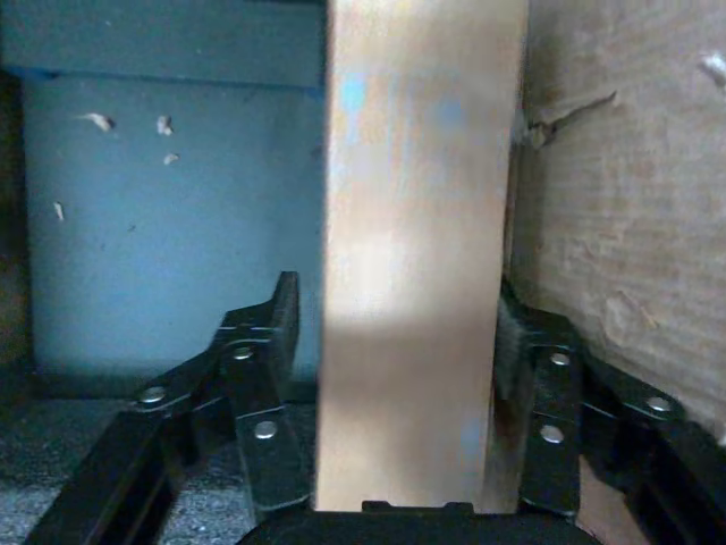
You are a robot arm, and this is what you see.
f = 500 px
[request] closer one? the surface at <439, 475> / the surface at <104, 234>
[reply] the surface at <439, 475>
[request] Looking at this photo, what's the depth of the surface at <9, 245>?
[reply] around 279 mm
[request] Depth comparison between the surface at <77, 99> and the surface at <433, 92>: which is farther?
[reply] the surface at <77, 99>
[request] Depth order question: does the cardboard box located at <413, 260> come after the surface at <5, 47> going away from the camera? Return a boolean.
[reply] false
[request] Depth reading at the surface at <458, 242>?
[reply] around 124 mm
